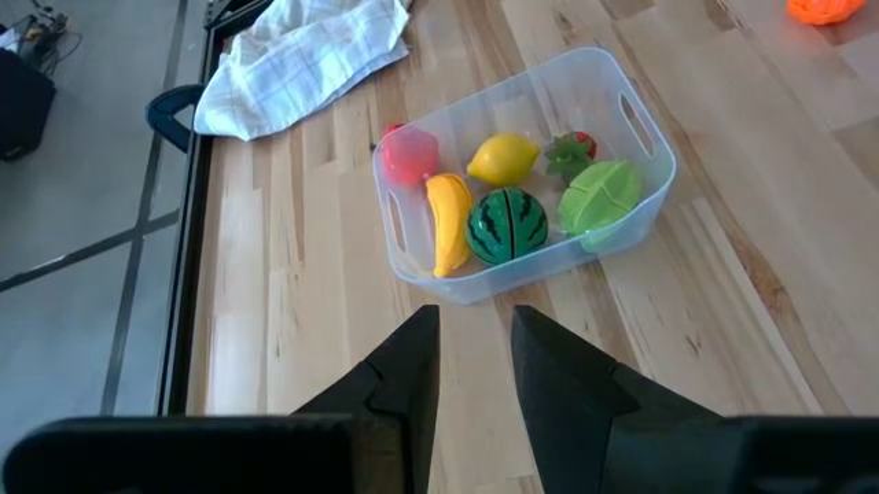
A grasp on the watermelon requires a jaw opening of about 5.9 centimeters.
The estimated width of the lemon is 4.7 centimeters.
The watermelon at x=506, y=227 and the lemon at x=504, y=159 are 6.4 centimeters apart.
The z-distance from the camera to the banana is 34.9 centimeters.
